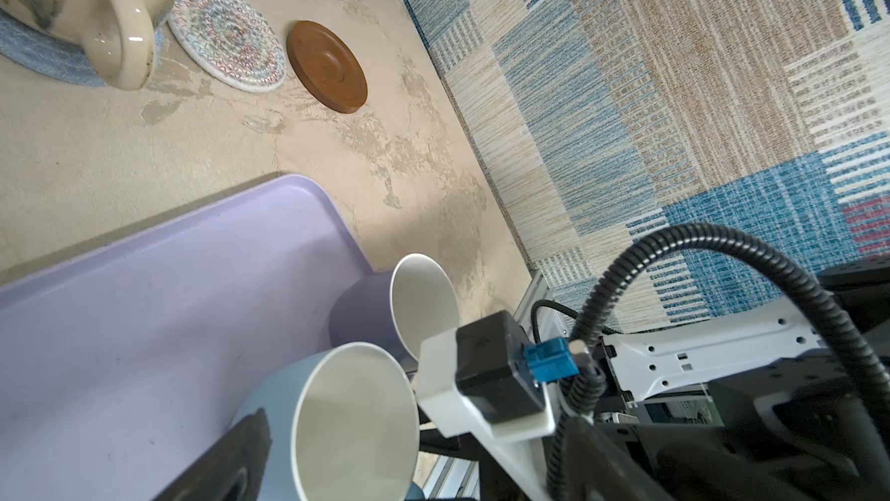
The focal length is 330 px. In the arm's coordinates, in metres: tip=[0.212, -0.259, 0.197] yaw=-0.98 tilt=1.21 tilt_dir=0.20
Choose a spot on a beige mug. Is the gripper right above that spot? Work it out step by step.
Beige mug: at (97, 1)
Going straight down, the gripper lands at: (284, 450)
Gap right in the picture ≈ -0.135 m
Gap up in the picture ≈ 0.190 m
Picture right, in the arm's axes = (cos(yaw), sin(yaw)) = (cos(-0.98), sin(-0.98)) = (0.557, -0.830)
Picture up, in the arm's axes = (-sin(yaw), cos(yaw)) = (0.830, 0.557)
Move = gap right · picture right + gap up · picture up = -0.135 · (0.557, -0.830) + 0.190 · (0.830, 0.557) = (0.083, 0.218) m
Goal = tip + move = (0.212, -0.259) + (0.083, 0.218) = (0.295, -0.041) m
Length of the move = √(0.083² + 0.218²) = 0.233 m
Lined up (within 0.02 m)? 0.233 ≥ 0.02, so no
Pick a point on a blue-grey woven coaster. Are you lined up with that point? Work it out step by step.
Blue-grey woven coaster: at (54, 57)
Going straight down, the gripper lands at: (284, 450)
Gap right in the picture ≈ -0.152 m
Gap up in the picture ≈ 0.201 m
Picture right, in the arm's axes = (cos(yaw), sin(yaw)) = (cos(-0.98), sin(-0.98)) = (0.557, -0.830)
Picture up, in the arm's axes = (-sin(yaw), cos(yaw)) = (0.830, 0.557)
Move = gap right · picture right + gap up · picture up = -0.152 · (0.557, -0.830) + 0.201 · (0.830, 0.557) = (0.082, 0.238) m
Goal = tip + move = (0.212, -0.259) + (0.082, 0.238) = (0.294, -0.021) m
Length of the move = √(0.082² + 0.238²) = 0.252 m
Lined up (within 0.02 m)? 0.252 ≥ 0.02, so no
